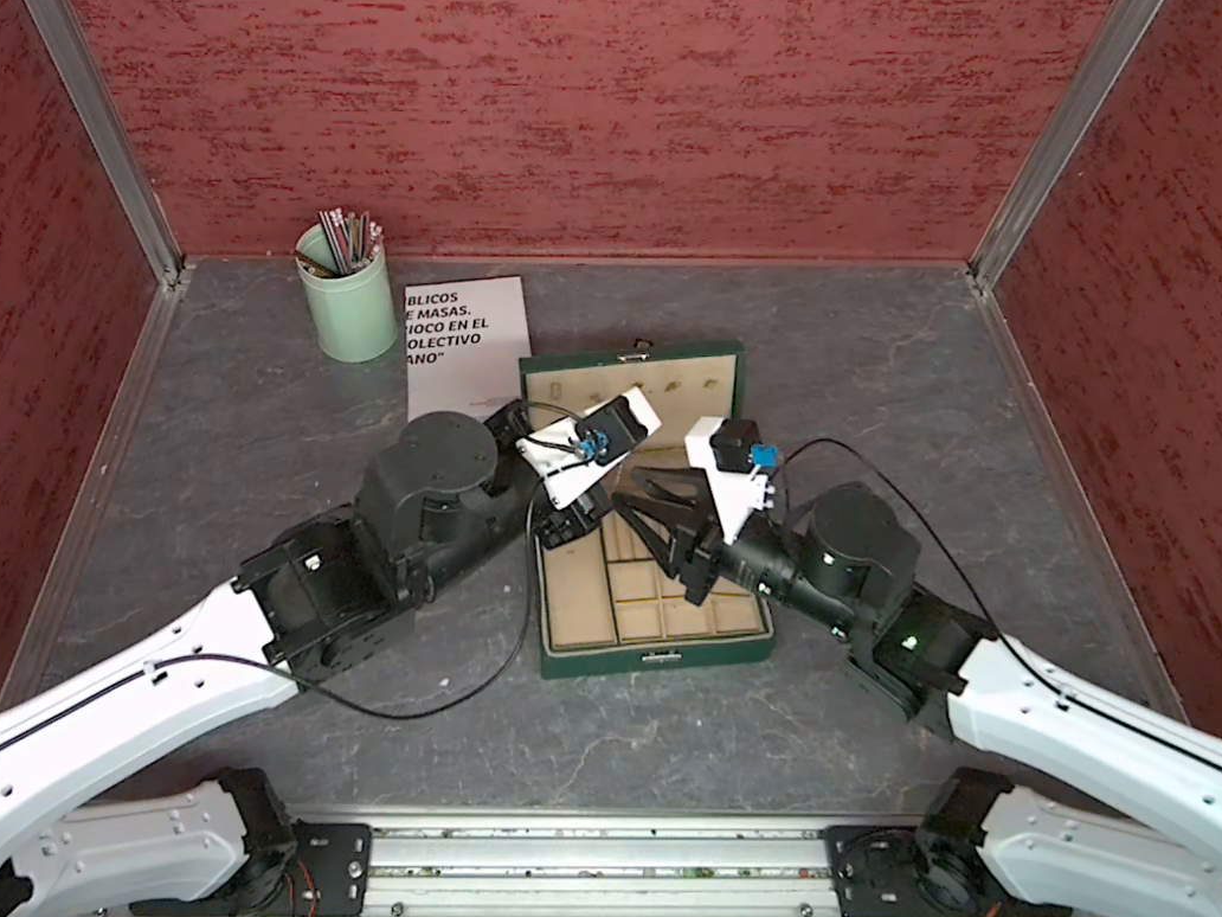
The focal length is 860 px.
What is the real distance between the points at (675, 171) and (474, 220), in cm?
29.0
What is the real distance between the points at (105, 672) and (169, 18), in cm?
78.7
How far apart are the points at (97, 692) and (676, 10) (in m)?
0.852
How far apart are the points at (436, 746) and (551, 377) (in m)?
0.374
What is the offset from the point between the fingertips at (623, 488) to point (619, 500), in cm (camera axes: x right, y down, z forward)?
-0.5, 0.6, -2.1
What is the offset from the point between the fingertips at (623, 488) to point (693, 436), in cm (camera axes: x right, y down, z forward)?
4.3, -5.4, -8.8
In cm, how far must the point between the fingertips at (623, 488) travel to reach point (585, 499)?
16.1
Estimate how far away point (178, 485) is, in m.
1.008
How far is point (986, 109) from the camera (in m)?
1.076
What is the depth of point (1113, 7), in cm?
95.9
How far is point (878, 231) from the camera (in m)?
1.229
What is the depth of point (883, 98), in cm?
106.3
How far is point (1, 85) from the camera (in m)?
0.896
